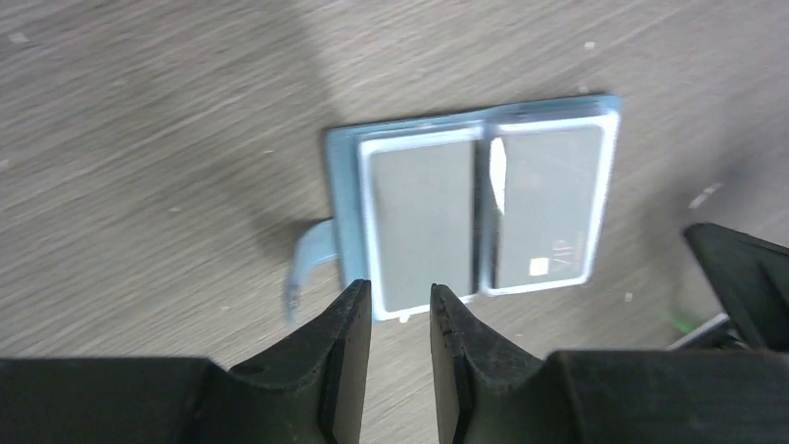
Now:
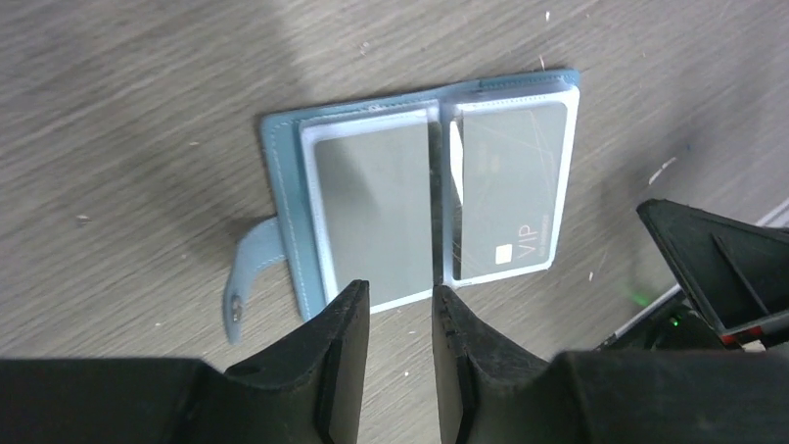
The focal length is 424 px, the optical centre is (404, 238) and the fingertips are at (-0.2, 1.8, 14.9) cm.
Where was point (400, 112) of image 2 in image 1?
[448, 130]
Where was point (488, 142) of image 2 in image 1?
[528, 160]
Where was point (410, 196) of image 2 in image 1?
[453, 207]
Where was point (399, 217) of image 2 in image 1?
[441, 226]
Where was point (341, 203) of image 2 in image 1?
[390, 210]
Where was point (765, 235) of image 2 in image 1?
out of view
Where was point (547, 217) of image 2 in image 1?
[582, 233]
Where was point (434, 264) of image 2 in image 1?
[471, 271]
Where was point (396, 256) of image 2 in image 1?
[437, 262]
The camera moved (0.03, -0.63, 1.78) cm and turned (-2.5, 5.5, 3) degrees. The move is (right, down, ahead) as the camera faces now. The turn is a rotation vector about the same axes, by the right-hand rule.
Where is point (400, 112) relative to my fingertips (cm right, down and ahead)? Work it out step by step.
In image 1: (448, 130)
Lens distortion: small
With the camera's turn undone = (448, 130) rotated by (2.5, -5.5, -3) degrees = (401, 110)
Shift in y = 110 - 112 = -2 px, too small to triangulate
Depth ≈ 17.1 cm
Right of the camera = (x - centre x) × depth / focal length = (400 - 404) × 17.1 / 424 = -0.2 cm
Down from the camera = (y - centre y) × depth / focal length = (112 - 238) × 17.1 / 424 = -5.1 cm
Offset = (right, down, depth) - fingertips = (-0.2, -5.1, 17.1) - (-0.2, 1.8, 14.9) = (0.0, -6.9, 2.2) cm
Between the fingers? no
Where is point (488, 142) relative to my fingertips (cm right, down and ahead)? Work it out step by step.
In image 1: (528, 160)
Lens distortion: small
With the camera's turn undone = (528, 160) rotated by (2.5, -5.5, -3) degrees = (481, 137)
Shift in x = 481 - 488 = -7 px, too small to triangulate
Depth ≈ 18.7 cm
Right of the camera = (x - centre x) × depth / focal length = (488 - 404) × 18.7 / 424 = 3.7 cm
Down from the camera = (y - centre y) × depth / focal length = (142 - 238) × 18.7 / 424 = -4.2 cm
Offset = (right, down, depth) - fingertips = (3.7, -4.2, 18.7) - (-0.2, 1.8, 14.9) = (3.9, -6.0, 3.8) cm
Between the fingers? no
